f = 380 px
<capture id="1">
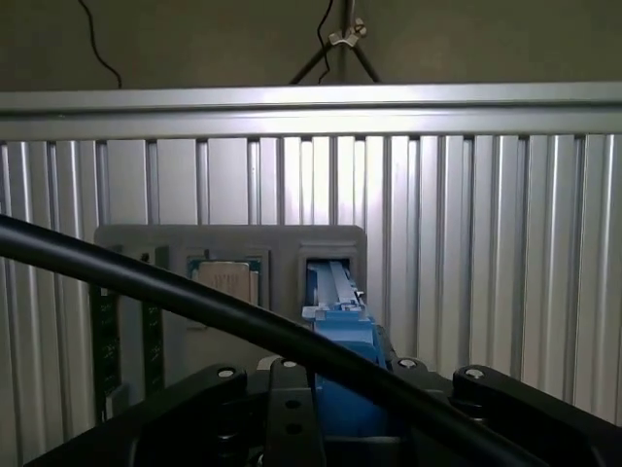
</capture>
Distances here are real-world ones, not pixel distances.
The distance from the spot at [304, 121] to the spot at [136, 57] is 109 centimeters.
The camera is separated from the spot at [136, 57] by 113 centimeters.
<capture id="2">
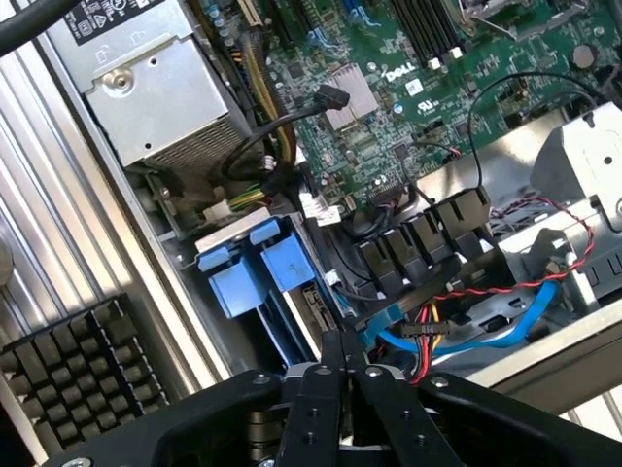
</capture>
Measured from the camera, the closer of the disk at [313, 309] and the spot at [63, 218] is the disk at [313, 309].
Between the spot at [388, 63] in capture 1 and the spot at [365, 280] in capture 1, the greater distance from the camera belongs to the spot at [388, 63] in capture 1.
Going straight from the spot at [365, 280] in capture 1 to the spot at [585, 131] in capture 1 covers 20 centimeters.
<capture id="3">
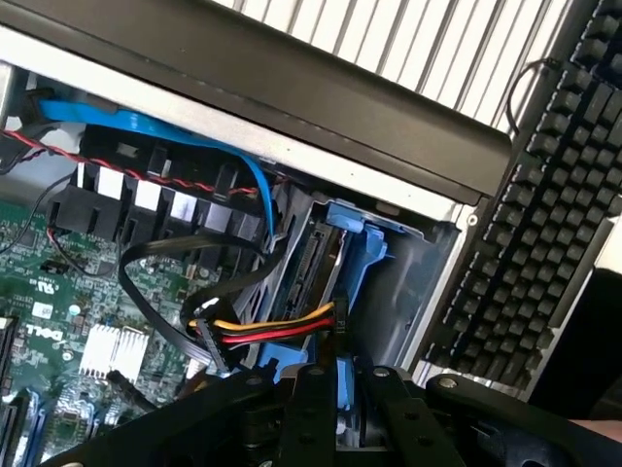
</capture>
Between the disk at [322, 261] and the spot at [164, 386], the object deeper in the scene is the spot at [164, 386].
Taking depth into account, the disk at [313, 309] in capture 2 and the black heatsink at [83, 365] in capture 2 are 25 centimeters apart.
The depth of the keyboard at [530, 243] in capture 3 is 34 centimeters.
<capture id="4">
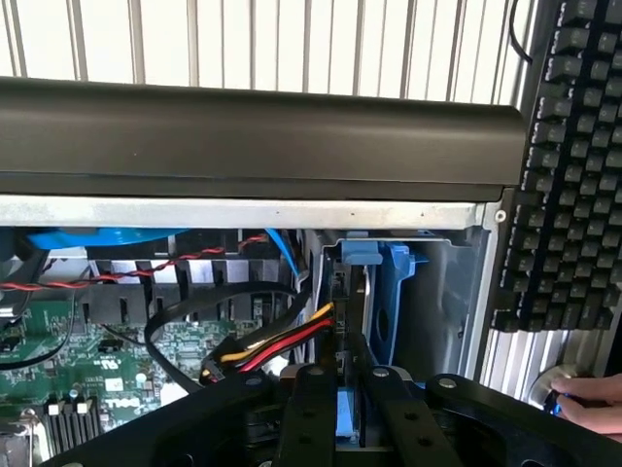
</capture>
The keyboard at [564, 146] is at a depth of 30 centimeters.
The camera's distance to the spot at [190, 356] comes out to 32 centimeters.
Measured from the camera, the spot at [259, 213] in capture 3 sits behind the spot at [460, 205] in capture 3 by 5 centimeters.
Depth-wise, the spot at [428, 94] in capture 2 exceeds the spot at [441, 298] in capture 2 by 9 centimeters.
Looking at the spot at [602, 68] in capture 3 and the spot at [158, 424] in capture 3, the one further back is the spot at [602, 68] in capture 3.
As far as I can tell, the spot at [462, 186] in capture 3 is 17 centimeters from the camera.
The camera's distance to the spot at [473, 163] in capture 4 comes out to 15 centimeters.
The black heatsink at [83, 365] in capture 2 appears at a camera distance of 34 centimeters.
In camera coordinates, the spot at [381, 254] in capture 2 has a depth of 28 centimeters.
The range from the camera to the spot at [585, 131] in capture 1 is 28 centimeters.
